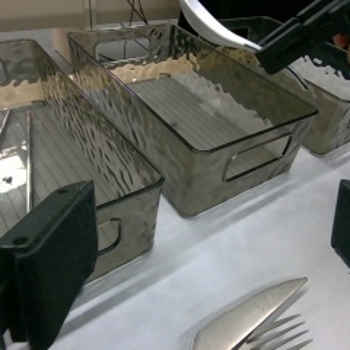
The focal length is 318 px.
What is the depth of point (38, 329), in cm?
6.7
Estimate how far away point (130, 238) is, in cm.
21.9
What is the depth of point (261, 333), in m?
0.21
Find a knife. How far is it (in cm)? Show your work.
Pixel: (247, 324)
Endpoints: (242, 302), (259, 327)
Span in pixels = √((259 − 242)² + (327 − 302)²) = 30 px
Real span ≈ 2.0 cm
Depth = focal length × real span / span in pixels = 318 × 2.0 / 30 = 21.2 cm
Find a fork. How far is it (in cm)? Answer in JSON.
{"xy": [283, 335], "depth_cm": 21.6}
